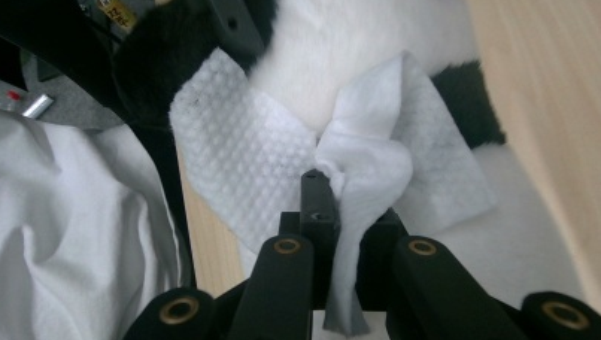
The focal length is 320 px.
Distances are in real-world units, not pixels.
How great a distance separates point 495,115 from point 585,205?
2.95 inches

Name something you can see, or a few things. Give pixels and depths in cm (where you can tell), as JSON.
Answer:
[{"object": "white wipe", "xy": [360, 158]}, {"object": "yellow tag", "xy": [115, 8], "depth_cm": 100.4}]

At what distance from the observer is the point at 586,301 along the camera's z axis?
0.606 ft

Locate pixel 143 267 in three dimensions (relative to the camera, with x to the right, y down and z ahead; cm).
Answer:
(-14.3, 8.9, 29.4)

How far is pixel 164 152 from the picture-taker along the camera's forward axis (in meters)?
0.350

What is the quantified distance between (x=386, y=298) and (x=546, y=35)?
9.63 inches

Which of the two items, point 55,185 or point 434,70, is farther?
point 55,185

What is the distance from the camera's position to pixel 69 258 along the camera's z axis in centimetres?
27.3

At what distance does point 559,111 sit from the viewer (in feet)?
0.689

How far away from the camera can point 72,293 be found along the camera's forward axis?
258mm

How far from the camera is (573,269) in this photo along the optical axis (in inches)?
7.44

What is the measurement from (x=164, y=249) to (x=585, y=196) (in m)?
0.333

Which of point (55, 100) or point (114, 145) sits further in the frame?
point (55, 100)

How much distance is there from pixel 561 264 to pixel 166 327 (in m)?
0.228

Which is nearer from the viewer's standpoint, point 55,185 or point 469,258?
point 469,258

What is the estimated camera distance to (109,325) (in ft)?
0.862

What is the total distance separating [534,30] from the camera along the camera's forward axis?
0.738 ft

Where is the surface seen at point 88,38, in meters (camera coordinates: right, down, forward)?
(-0.257, -0.160, 0.391)
